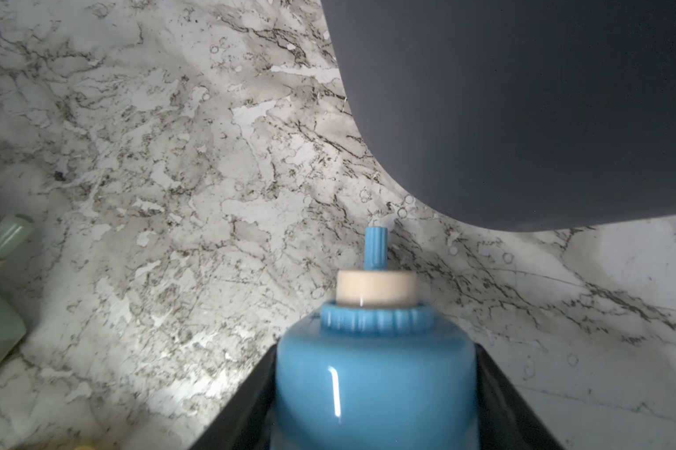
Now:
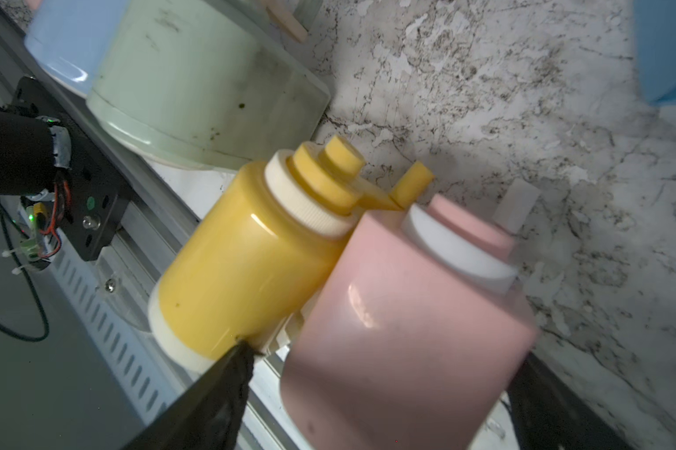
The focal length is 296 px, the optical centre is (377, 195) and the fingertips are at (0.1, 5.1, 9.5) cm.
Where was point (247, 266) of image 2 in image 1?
out of view
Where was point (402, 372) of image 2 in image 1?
out of view
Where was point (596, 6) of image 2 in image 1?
[297, 302]
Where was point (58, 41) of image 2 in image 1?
out of view
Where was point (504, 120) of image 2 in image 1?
[205, 397]
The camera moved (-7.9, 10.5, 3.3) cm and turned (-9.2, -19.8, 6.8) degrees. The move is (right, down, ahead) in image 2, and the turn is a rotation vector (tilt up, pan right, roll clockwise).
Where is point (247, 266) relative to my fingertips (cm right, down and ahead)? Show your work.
Same point in image 1: out of view, so can't triangulate
Estimated depth ~ 8.8 cm
Right of the camera = (x - centre x) * depth / focal length = (247 - 377) * 8.8 / 296 = -3.9 cm
Down from the camera = (y - centre y) * depth / focal length = (266 - 195) * 8.8 / 296 = 2.1 cm
Offset = (right, down, depth) - fingertips = (-3.9, 2.1, 8.8) - (0.1, 5.1, 9.5) = (-4.0, -3.0, -0.7) cm
Between the fingers? no
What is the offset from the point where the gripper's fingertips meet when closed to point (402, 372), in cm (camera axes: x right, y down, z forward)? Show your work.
Same point in image 1: out of view, so can't triangulate
Estimated depth ~ 7.5 cm
Right of the camera ~ 0.6 cm
Down from the camera ~ 4.2 cm
Offset = (right, down, depth) - fingertips = (0.6, 4.2, 7.5) - (0.1, 5.1, 9.5) = (0.5, -0.9, -2.0) cm
Between the fingers? maybe
